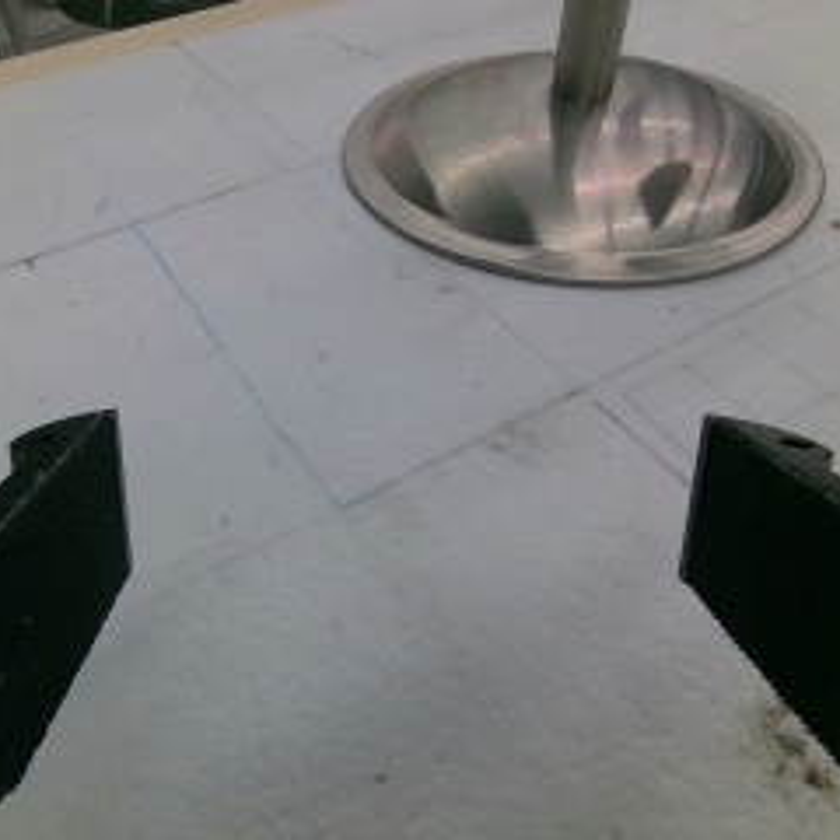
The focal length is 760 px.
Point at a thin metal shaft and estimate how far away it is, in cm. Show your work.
Location: (593, 57)
Edges: (556, 44), (618, 56)
Apparent size = √((618 − 556)² + (56 − 44)²) = 63 px
Physical size ≈ 1.9 cm
Distance from the camera = focal length × physical size / apparent size = 760 × 1.9 / 63 = 22.9 cm
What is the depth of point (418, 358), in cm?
19.1
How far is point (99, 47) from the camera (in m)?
0.348
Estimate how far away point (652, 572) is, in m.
0.146
